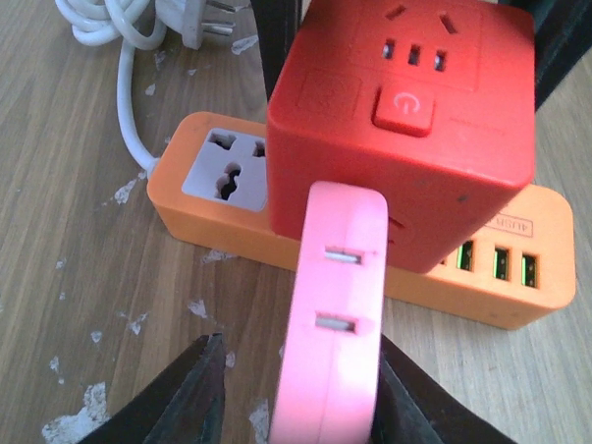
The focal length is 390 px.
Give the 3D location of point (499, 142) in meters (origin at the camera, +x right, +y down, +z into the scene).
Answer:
(0.043, -0.017, 0.082)

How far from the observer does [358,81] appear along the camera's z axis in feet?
0.288

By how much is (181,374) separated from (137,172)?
140mm

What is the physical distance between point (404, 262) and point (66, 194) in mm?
161

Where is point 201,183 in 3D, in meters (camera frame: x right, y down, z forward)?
(-0.037, -0.015, 0.149)

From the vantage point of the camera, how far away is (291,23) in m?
0.095

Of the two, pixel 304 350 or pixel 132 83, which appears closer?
pixel 304 350

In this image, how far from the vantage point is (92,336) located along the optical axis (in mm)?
154

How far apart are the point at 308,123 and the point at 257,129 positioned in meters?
0.081

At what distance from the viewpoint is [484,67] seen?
3.57 inches

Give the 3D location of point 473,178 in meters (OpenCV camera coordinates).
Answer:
(0.037, -0.009, 0.080)

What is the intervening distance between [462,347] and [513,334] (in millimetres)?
22

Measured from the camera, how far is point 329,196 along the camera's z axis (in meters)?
0.090

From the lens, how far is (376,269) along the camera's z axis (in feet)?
0.272

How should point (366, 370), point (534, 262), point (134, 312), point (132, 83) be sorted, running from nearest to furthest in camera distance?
1. point (366, 370)
2. point (534, 262)
3. point (134, 312)
4. point (132, 83)

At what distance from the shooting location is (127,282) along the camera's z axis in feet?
0.538

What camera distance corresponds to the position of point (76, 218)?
178 millimetres

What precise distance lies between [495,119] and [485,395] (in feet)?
0.354

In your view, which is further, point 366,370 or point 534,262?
point 534,262

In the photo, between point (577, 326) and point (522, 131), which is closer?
point (522, 131)

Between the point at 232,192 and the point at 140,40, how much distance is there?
0.127 metres

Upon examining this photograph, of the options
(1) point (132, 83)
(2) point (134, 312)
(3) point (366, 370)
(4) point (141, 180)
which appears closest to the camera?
(3) point (366, 370)

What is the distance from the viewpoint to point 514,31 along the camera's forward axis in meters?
0.096
